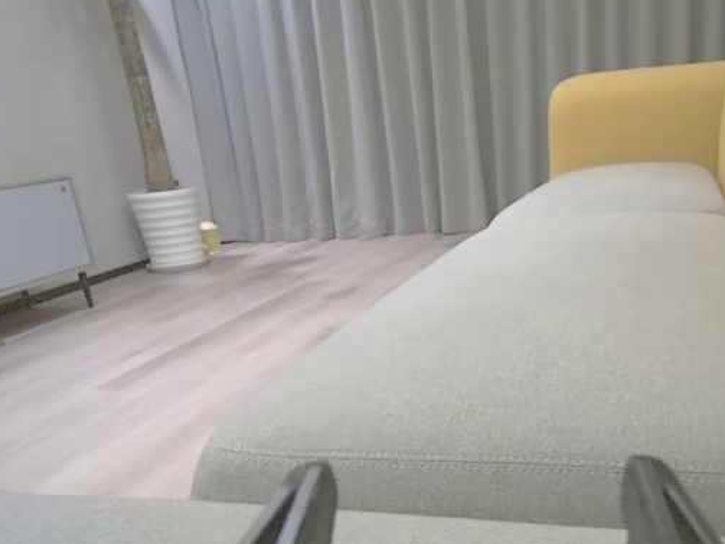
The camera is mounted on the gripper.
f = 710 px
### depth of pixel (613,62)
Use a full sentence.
From where the picture was taken, pixel (613,62) is about 3.45 m away.

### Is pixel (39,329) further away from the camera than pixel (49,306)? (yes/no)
no

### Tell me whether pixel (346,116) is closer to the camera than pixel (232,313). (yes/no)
no

